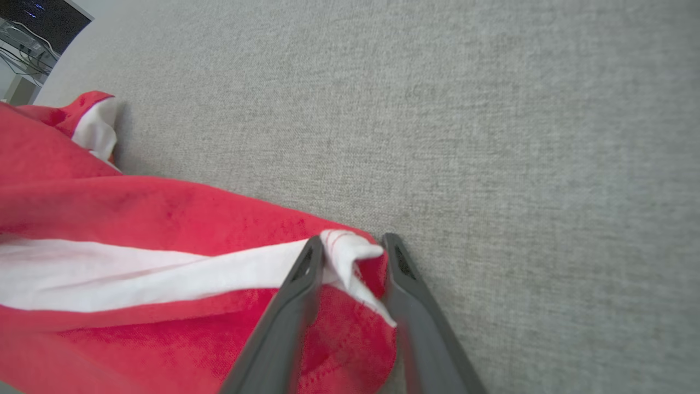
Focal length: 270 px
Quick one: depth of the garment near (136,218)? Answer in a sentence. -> In this image, the depth of the garment near (136,218) is roughly 137 mm.
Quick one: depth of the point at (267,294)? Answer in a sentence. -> In this image, the depth of the point at (267,294) is roughly 114 mm.
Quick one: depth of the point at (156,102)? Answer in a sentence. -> In this image, the depth of the point at (156,102) is roughly 192 mm.
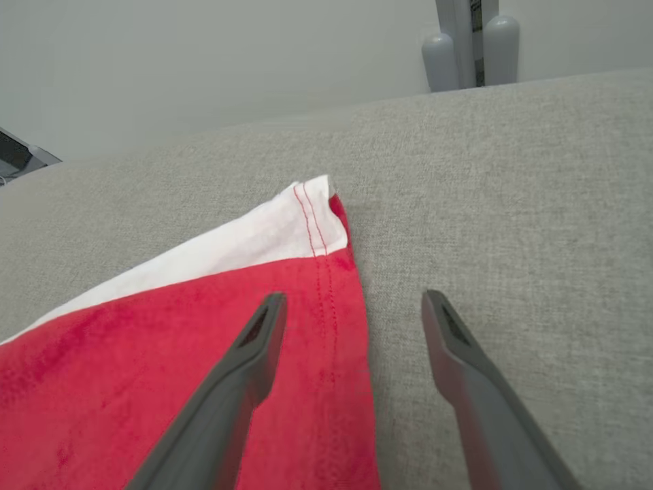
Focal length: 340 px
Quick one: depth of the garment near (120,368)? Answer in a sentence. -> In this image, the depth of the garment near (120,368) is roughly 158 mm.
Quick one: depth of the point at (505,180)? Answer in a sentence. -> In this image, the depth of the point at (505,180) is roughly 144 mm.
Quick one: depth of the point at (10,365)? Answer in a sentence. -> In this image, the depth of the point at (10,365) is roughly 175 mm.
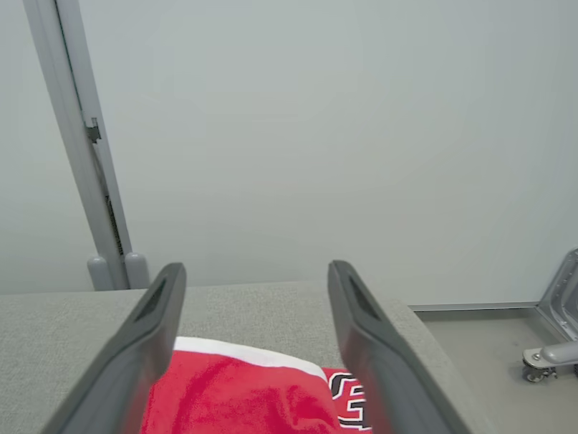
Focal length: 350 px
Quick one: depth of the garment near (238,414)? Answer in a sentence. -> In this image, the depth of the garment near (238,414) is roughly 209 mm.
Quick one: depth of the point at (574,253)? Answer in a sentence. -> In this image, the depth of the point at (574,253) is roughly 855 mm.
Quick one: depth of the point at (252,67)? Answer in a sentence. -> In this image, the depth of the point at (252,67) is roughly 563 mm.
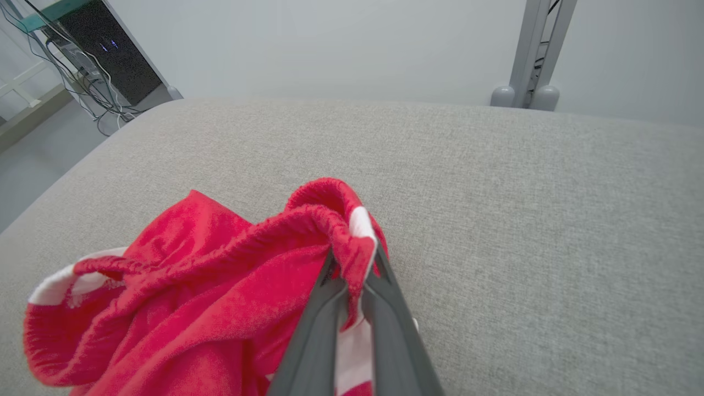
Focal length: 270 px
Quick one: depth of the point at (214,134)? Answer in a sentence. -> In this image, the depth of the point at (214,134) is roughly 356 mm.
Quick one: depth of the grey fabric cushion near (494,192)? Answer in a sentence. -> In this image, the depth of the grey fabric cushion near (494,192) is roughly 199 mm.
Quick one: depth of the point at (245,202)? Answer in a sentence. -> In this image, the depth of the point at (245,202) is roughly 253 mm.
